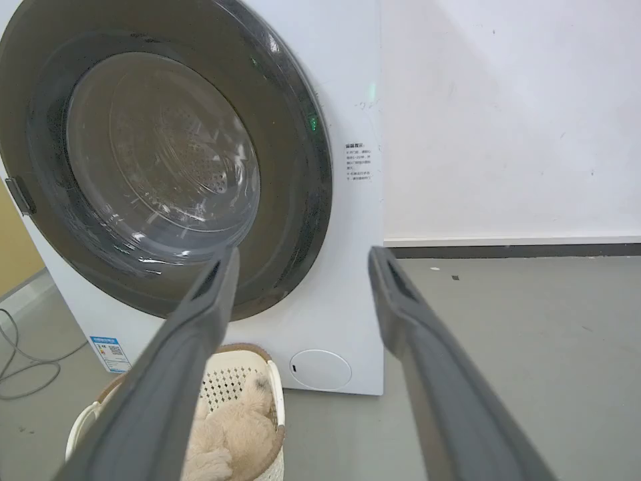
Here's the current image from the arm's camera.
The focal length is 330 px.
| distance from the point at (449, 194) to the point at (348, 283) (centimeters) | 60.3 |
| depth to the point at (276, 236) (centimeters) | 45.9 |
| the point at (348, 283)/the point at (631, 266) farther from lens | point at (631, 266) |
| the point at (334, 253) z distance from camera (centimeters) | 49.0 |
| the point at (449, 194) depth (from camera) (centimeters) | 97.8 |
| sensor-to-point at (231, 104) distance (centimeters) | 38.9 |
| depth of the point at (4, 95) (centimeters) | 39.6 |
